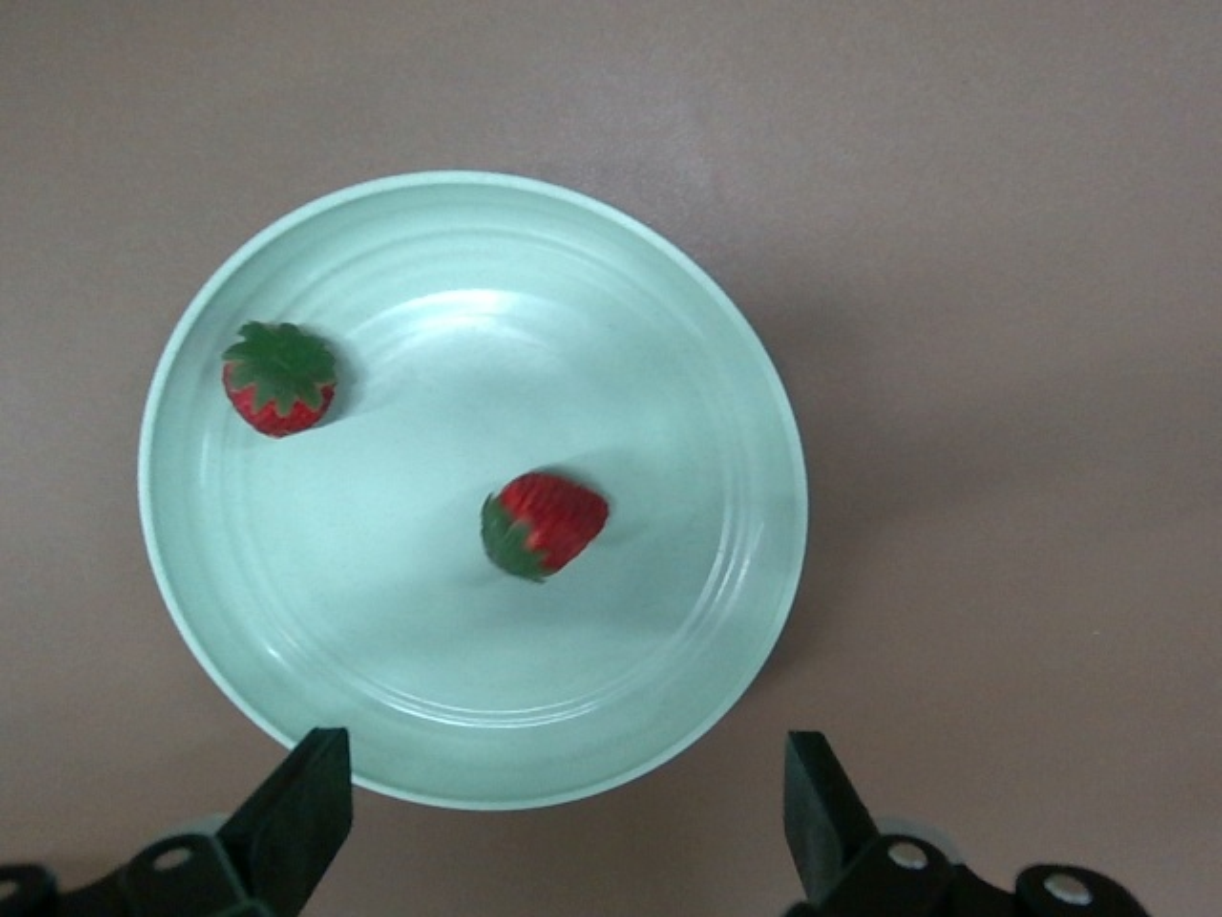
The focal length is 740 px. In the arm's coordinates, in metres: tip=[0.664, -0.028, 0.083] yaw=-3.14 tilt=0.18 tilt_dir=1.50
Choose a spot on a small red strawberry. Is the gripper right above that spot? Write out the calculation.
Small red strawberry: at (545, 516)
Spot straight below the gripper: (588, 588)
Gap right in the image ≈ -0.011 m
Gap up in the image ≈ 0.033 m
Image right, in the arm's axes = (cos(yaw), sin(yaw)) = (cos(-3.14), sin(-3.14)) = (-1.000, -0.002)
Image up, in the arm's axes = (-sin(yaw), cos(yaw)) = (0.002, -1.000)
Move = gap right × image right + gap up × image up = -0.011 × (-1.000, -0.002) + 0.033 × (0.002, -1.000) = (0.011, -0.033) m
New position = tip + move = (0.664, -0.028) + (0.011, -0.033) = (0.675, -0.061) m
Distance to move = √(0.011² + (-0.033)²) = 0.035 m
Lined up (within 0.02 m)? 0.035 ≥ 0.02, so no
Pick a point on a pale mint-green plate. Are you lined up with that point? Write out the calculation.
Pale mint-green plate: at (516, 329)
Spot straight below the gripper: (588, 588)
Gap right in the image ≈ -0.020 m
Gap up in the image ≈ 0.085 m
Image right, in the arm's axes = (cos(yaw), sin(yaw)) = (cos(-3.14), sin(-3.14)) = (-1.000, -0.002)
Image up, in the arm's axes = (-sin(yaw), cos(yaw)) = (0.002, -1.000)
Move = gap right × image right + gap up × image up = -0.020 × (-1.000, -0.002) + 0.085 × (0.002, -1.000) = (0.020, -0.085) m
New position = tip + move = (0.664, -0.028) + (0.020, -0.085) = (0.684, -0.113) m
Distance to move = √(0.020² + (-0.085)²) = 0.087 m
Lined up (within 0.02 m)? 0.087 ≥ 0.02, so no
